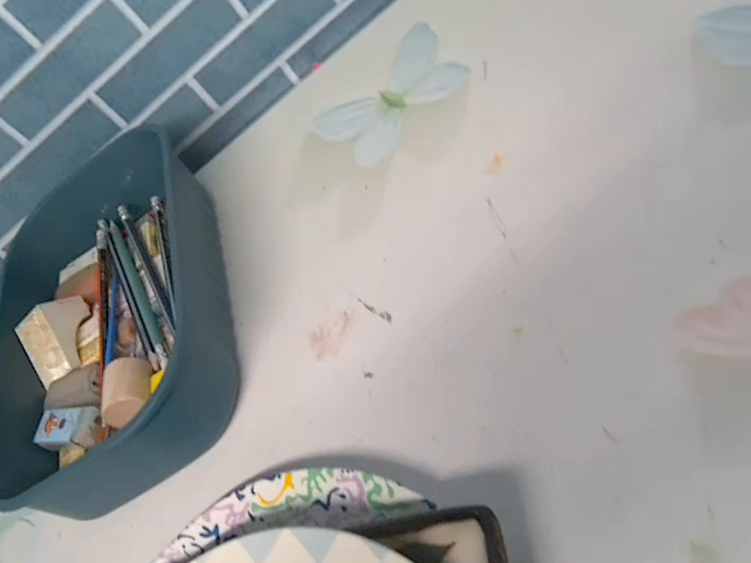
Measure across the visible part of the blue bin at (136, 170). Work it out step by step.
Physical span ≈ 26.0 cm
Edge pixels: (94, 517), (144, 127)
Apparent span = √((144 − 94)² + (517 − 127)²) = 393 px
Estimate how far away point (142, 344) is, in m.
0.453
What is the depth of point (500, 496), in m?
0.290
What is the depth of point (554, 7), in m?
0.418
